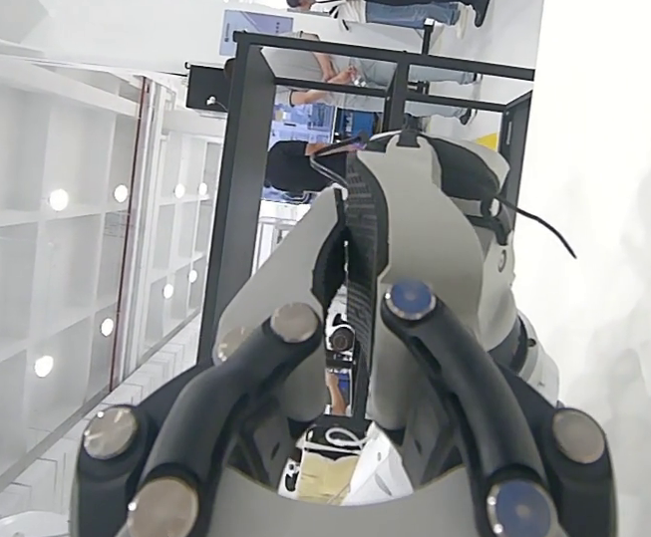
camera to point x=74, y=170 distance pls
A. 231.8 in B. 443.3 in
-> A. 231.8 in
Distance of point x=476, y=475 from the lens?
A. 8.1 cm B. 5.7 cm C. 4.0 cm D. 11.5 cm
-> A. 8.1 cm
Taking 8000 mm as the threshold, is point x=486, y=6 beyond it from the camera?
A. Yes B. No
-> B. No
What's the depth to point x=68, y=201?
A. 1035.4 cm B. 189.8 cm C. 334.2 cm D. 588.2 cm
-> D. 588.2 cm
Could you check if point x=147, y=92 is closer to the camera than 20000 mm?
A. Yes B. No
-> A. Yes
